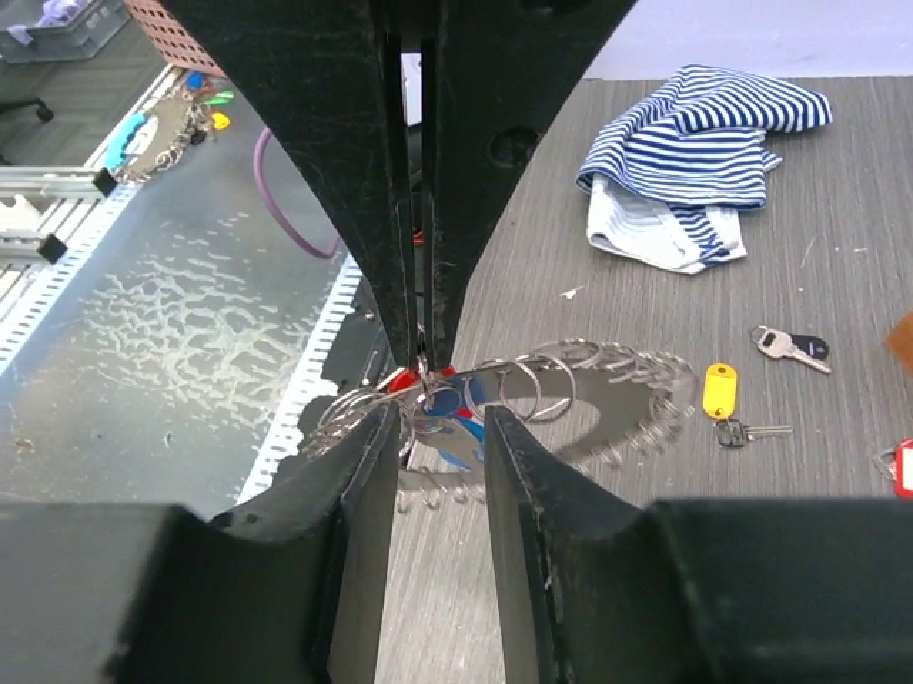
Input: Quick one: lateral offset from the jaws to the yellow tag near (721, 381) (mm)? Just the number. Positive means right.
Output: +213
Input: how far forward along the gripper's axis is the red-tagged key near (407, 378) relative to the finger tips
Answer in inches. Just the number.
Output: 0.6
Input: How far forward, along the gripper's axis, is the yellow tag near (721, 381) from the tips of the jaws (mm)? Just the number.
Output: 176
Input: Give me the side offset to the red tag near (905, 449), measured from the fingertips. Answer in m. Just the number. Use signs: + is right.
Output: +0.314
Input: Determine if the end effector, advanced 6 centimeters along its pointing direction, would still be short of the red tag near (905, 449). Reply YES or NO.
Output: YES
